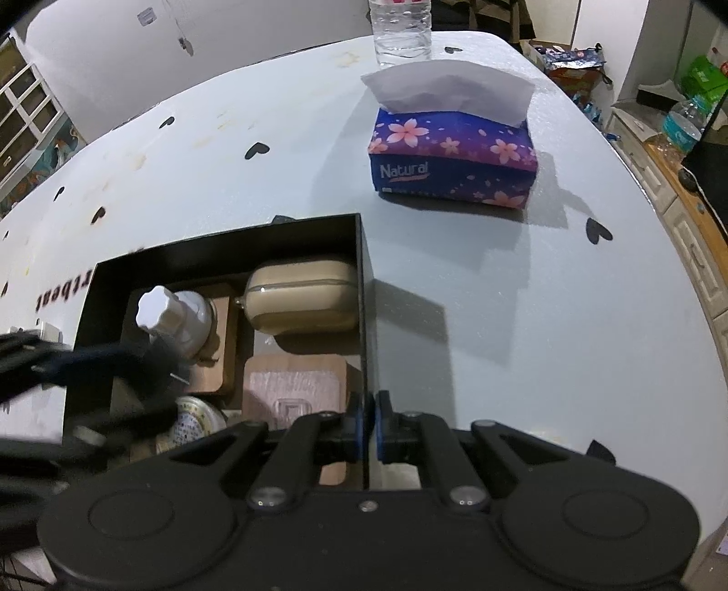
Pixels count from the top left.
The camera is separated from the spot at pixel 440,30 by 27.0 in.
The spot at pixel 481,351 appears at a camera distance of 7.7 in.
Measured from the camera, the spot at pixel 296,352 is 8.1 in away.
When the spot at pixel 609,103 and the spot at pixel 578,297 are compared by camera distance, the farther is the spot at pixel 609,103.
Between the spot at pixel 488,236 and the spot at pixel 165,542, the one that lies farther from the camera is the spot at pixel 488,236.
